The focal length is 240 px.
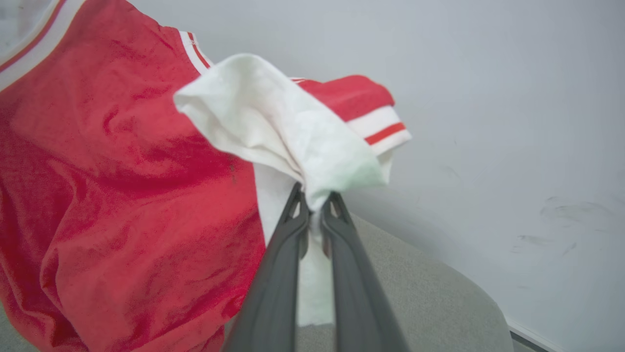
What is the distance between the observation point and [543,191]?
1.252 ft

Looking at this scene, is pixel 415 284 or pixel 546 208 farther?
pixel 546 208

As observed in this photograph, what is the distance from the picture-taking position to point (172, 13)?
432mm

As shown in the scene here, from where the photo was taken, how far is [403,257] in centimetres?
35.3

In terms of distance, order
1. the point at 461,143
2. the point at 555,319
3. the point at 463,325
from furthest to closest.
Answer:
the point at 555,319
the point at 461,143
the point at 463,325

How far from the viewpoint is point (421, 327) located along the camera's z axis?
29.6 centimetres

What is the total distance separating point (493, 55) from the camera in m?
0.29

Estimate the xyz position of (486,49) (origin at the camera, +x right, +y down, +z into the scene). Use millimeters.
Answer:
(221, -156, 289)

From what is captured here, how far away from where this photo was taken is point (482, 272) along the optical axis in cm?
57.5

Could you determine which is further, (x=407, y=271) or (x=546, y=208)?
(x=546, y=208)

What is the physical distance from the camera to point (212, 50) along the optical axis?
455 millimetres

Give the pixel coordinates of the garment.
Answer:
(121, 171)

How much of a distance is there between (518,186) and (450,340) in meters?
0.28

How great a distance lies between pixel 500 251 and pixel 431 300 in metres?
0.32

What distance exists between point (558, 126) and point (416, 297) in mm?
308

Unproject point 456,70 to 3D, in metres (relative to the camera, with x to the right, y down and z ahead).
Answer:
(0.199, -0.140, 0.319)

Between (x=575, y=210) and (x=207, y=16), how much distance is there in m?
0.72

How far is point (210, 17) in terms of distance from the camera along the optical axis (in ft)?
1.34
